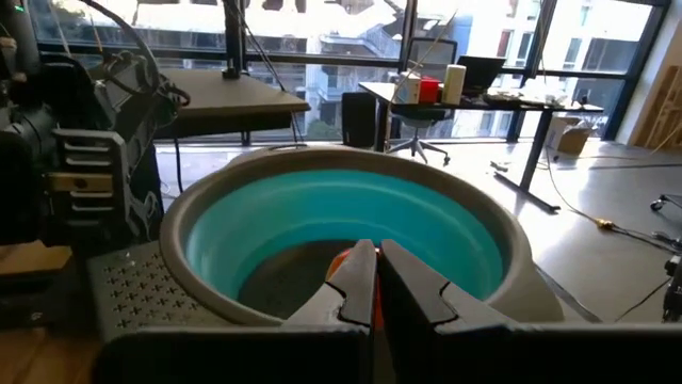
> Is the point at x=473, y=74 less than 4 m from the camera?
yes
> Depth to the point at x=587, y=281, please.
1.86 m
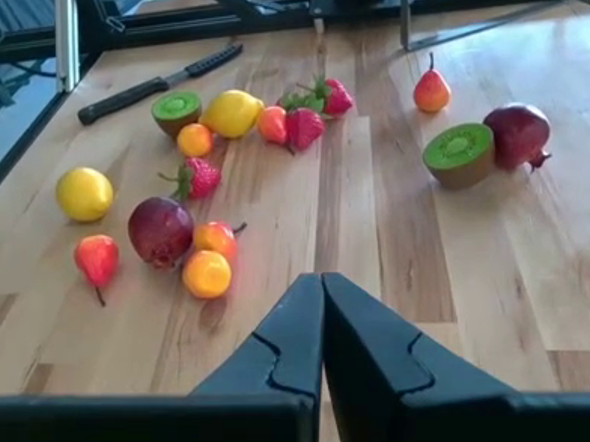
> Is the point at x=63, y=75 less than 1 m from the camera?
yes
> Depth to the point at x=155, y=393, please.
0.28 m
